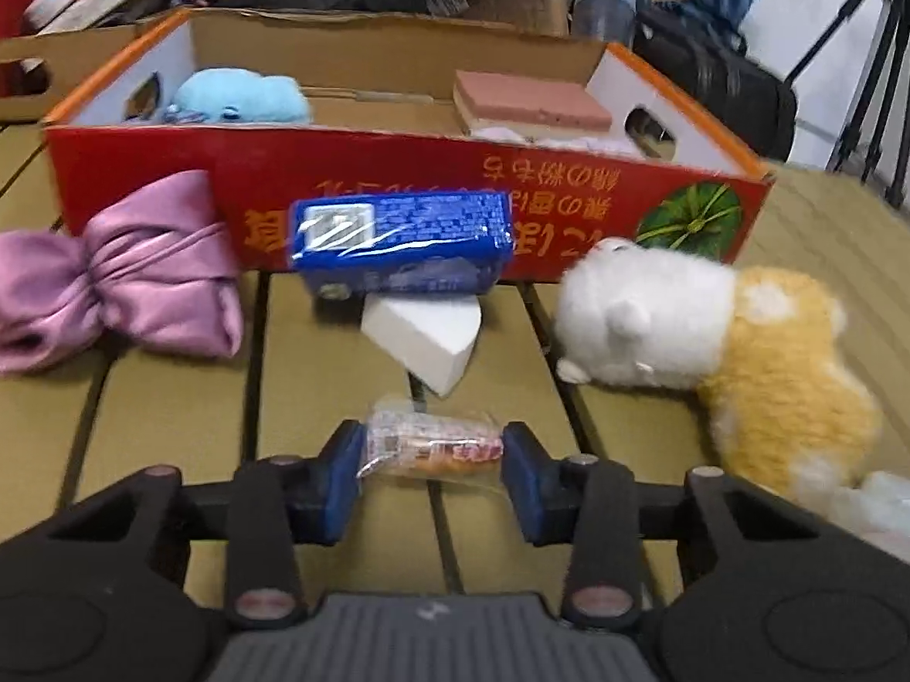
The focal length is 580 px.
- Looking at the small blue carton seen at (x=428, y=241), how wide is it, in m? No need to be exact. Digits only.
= 0.04
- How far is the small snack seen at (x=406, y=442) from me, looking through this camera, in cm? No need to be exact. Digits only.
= 15
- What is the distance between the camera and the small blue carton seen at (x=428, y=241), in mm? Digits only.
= 189
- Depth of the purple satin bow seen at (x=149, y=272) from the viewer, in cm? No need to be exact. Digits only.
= 18
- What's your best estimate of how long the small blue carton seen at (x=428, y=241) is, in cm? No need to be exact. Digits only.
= 7
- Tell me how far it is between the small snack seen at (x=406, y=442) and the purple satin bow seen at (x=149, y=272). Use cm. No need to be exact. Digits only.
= 10
